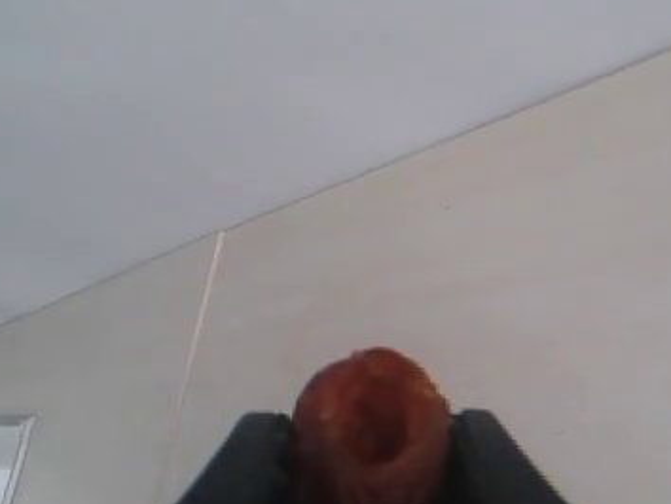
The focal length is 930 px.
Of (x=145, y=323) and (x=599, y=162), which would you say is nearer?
(x=599, y=162)

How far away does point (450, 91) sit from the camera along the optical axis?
19.62 inches

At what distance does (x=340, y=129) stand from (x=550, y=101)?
141mm

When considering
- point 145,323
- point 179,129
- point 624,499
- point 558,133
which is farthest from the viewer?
point 145,323

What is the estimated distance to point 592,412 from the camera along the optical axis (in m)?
0.387

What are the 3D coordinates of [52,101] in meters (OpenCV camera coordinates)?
(-0.187, -0.100, 0.621)

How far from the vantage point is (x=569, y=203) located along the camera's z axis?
17.33 inches

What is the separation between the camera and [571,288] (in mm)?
421

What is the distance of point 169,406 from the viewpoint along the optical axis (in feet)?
2.559

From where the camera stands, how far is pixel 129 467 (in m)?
0.809

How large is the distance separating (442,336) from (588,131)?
0.426 feet

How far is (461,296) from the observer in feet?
1.608

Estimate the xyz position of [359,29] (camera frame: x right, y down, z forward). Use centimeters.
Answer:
(1.2, -11.0, 45.9)

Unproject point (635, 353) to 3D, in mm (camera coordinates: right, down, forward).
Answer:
(122, 41, 378)

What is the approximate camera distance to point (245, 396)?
0.667 m

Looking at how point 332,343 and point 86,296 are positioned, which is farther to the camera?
point 86,296

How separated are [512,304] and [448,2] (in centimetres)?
14.7

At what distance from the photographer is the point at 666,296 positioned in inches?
14.70

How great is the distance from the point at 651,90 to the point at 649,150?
0.031m

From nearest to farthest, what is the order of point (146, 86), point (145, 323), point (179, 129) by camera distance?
1. point (146, 86)
2. point (179, 129)
3. point (145, 323)

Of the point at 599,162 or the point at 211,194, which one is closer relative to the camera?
the point at 599,162

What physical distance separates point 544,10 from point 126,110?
0.304 meters
